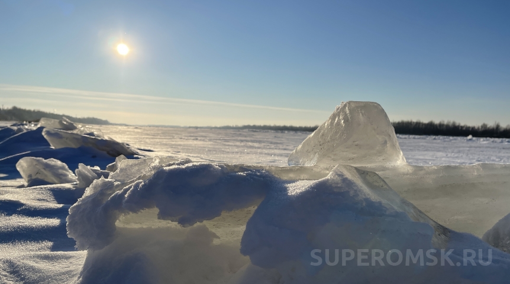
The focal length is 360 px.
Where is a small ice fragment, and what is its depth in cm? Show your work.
Position in the image: (44, 171)
Edges: (16, 167), (76, 177)
Span in the image = √((76 − 16)² + (177 − 167)²) = 61 px
Physical span ≈ 30.0 cm
Depth = focal length × physical span ÷ span in the image = 360 × 30.0 ÷ 61 = 177.0 cm
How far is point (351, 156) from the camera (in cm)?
110.5
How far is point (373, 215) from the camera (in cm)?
68.7
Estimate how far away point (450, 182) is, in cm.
94.0
